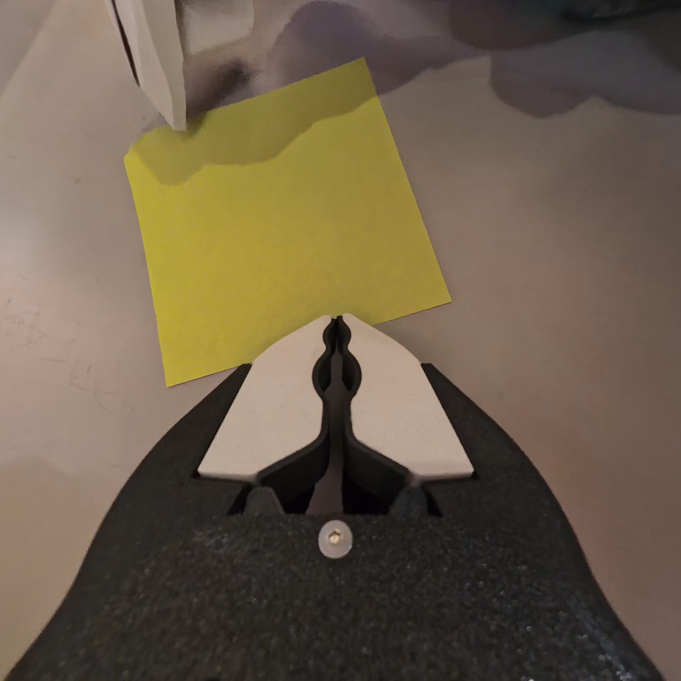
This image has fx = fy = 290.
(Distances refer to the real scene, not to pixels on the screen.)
(1) If I drew a straight line from the spot at pixel (466, 409) to the spot at pixel (644, 219), how long would it be?
Solution: 14.4 cm.
(2) Tell me how much more distant the spot at pixel (38, 248) is than the spot at pixel (65, 530).
Solution: 2.8 cm.
(3) What's the distance from my viewpoint to the spot at pixel (630, 534)?
Solution: 11.8 cm.
(4) which is deeper the spot at pixel (458, 678) or the spot at pixel (466, 409)
Solution: The spot at pixel (466, 409).
(5) Estimate the camera's range to the spot at pixel (549, 328).
Solution: 13.4 cm.
(6) Can you estimate how far the spot at pixel (549, 328) is from the spot at pixel (65, 530)?
Solution: 26.2 cm.
(7) Any idea how far the spot at pixel (458, 678) is from the spot at pixel (38, 248)?
Solution: 26.4 cm.
(8) If I'm looking through this camera, how far away is the spot at pixel (644, 219)?
Solution: 13.5 cm.
